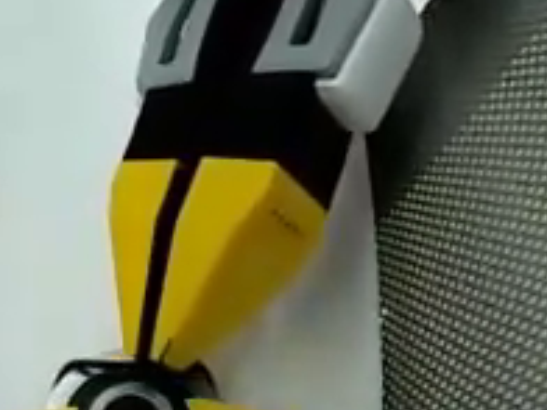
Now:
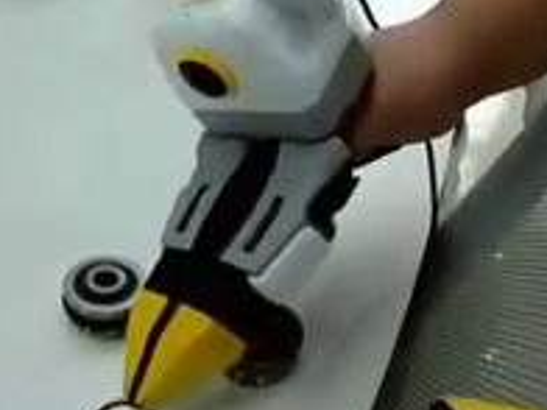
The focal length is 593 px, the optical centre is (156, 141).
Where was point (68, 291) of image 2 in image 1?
out of view
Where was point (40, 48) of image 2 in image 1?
out of view
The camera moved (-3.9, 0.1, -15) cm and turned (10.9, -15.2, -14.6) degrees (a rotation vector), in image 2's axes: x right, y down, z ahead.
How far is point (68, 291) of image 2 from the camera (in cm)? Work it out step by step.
In image 1: out of view, so can't triangulate
Depth ≈ 27.7 cm
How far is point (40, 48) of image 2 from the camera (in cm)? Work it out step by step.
In image 1: out of view, so can't triangulate
Depth ≈ 60.1 cm
